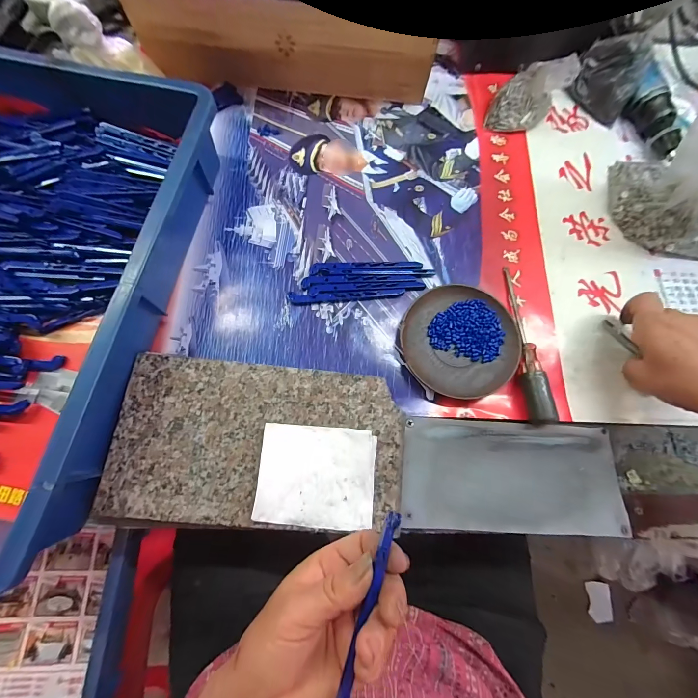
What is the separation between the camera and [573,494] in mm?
277

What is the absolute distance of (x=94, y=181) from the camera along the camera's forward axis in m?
0.32

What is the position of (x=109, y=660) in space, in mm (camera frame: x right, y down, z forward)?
(-258, 336, 338)

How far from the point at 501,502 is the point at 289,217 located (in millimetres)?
359

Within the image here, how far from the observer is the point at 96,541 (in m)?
0.40

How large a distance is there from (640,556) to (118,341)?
1.24m

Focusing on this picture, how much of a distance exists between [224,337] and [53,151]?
26.1cm

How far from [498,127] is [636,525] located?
1.508 ft

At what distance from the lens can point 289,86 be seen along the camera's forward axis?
1.314 ft

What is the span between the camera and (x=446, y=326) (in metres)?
0.32

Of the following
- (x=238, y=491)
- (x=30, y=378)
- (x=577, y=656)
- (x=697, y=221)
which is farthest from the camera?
(x=577, y=656)

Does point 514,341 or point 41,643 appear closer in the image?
point 514,341

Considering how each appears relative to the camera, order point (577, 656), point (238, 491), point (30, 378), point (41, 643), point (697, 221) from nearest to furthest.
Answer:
point (238, 491) → point (30, 378) → point (697, 221) → point (41, 643) → point (577, 656)

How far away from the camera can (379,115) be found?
399 mm

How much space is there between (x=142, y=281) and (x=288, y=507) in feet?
0.71

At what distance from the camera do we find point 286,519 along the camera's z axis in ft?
0.82

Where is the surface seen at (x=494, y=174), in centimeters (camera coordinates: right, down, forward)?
(17.8, -21.4, 38.4)

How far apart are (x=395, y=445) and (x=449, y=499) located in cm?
6.8

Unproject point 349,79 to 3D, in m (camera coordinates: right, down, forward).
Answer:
(0.001, -0.329, 0.383)

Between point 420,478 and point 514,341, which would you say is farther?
point 514,341

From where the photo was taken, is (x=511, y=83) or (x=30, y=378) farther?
(x=511, y=83)

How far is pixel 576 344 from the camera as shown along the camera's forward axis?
12.86 inches

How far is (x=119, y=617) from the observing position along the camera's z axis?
35.3cm
